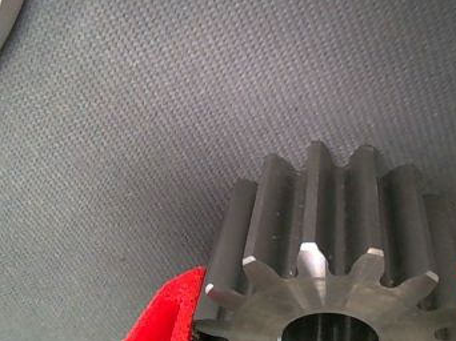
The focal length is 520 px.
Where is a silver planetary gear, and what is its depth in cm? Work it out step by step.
Location: (335, 303)
Endpoints: (199, 308), (455, 256)
Size in pixels = √((455 - 199)² + (308 - 256)²) = 261 px
Actual size ≈ 4.1 cm
Distance = focal length · actual size / size in pixels = 520 · 4.1 / 261 = 8.2 cm
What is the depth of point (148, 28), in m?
0.081
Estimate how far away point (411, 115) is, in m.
0.086
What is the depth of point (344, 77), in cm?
8.3
